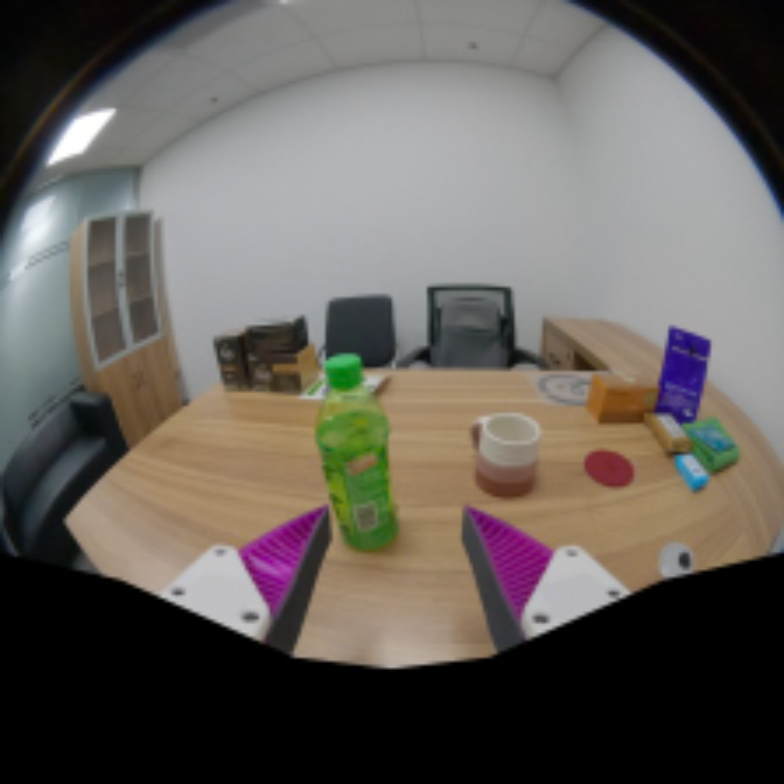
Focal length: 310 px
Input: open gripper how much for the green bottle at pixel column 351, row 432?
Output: Around 4.7 centimeters, I'd say.
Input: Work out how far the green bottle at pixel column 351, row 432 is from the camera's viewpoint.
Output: The green bottle at pixel column 351, row 432 sits about 21.2 centimeters away.
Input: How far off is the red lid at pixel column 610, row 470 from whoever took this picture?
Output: Roughly 34.0 centimeters from the viewpoint.
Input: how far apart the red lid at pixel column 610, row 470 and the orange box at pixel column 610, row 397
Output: Around 15.4 centimeters.
